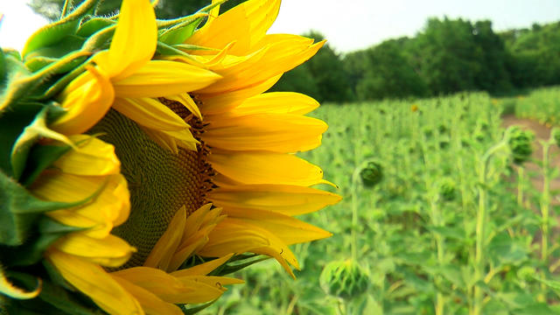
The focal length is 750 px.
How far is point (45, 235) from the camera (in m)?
0.340
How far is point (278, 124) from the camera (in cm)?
44.0
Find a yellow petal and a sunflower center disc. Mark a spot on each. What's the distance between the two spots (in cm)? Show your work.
Yellow petal: at (273, 199), depth ≈ 45.1 cm
Sunflower center disc: at (154, 178), depth ≈ 40.4 cm
Offset in the image plane ≈ 6.5 cm
Depth offset = 45.1 - 40.4 = 4.7 cm
Distance = √(offset in the image plane² + depth offset²) = √(6.5² + 4.7²) = 8.0 cm
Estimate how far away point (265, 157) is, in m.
0.452
